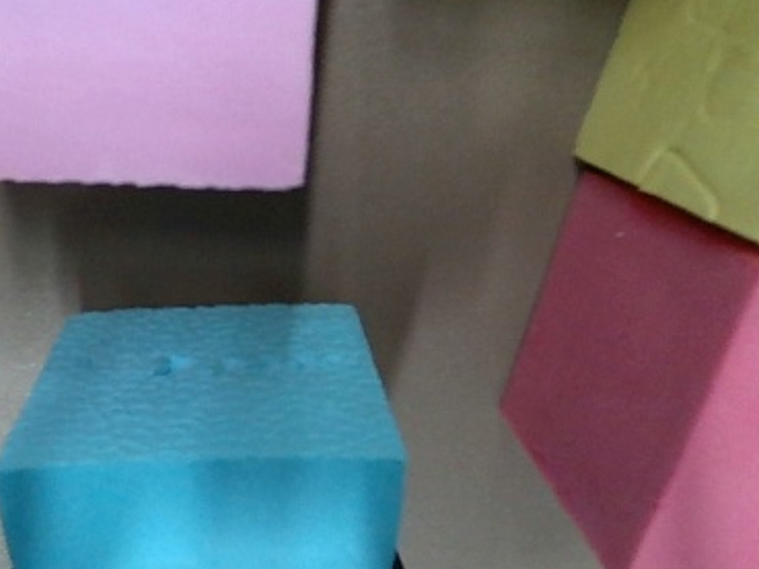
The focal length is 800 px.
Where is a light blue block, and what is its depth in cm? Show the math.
Pixel: (200, 469)
Opposite edges: (7, 532), (395, 532)
Size in pixels = 395 − 7 = 388 px
True size ≈ 5.6 cm
Distance from the camera = focal length × true size / size in pixels = 800 × 5.6 / 388 = 11.5 cm
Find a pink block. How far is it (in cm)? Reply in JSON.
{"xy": [710, 397], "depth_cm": 11.9}
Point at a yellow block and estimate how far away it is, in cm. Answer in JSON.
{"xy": [757, 99], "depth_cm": 11.5}
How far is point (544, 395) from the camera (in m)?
0.167
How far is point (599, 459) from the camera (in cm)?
14.3
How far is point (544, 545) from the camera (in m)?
0.202
